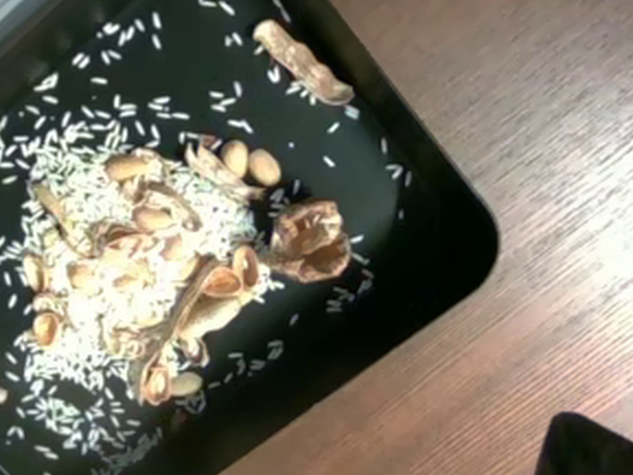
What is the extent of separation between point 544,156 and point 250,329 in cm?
15.3

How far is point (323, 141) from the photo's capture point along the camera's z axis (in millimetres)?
315

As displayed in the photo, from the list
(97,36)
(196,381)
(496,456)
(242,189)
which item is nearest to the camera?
(97,36)

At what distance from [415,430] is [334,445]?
40 millimetres

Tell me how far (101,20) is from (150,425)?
0.636ft

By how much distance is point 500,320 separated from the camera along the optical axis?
35.7 centimetres

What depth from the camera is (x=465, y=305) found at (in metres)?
0.352

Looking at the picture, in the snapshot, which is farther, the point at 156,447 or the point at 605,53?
the point at 156,447

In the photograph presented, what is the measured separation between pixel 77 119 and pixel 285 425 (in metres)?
0.165

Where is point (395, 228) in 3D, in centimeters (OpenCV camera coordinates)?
(3.4, -0.4, 33.2)

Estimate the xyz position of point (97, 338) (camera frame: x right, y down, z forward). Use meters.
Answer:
(-0.103, 0.048, 0.327)

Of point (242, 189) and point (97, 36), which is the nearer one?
point (97, 36)

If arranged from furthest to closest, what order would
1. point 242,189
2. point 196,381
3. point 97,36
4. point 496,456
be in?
point 496,456, point 196,381, point 242,189, point 97,36

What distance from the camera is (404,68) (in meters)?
0.315

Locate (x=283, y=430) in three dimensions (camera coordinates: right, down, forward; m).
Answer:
(-0.018, 0.095, 0.360)

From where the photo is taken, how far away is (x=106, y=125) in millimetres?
301

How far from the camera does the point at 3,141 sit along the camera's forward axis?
0.974 feet

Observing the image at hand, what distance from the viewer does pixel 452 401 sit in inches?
14.43

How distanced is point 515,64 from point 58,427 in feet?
0.894

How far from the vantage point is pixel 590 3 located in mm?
318

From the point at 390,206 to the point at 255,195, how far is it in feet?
0.201

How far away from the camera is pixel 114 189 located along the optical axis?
0.307m
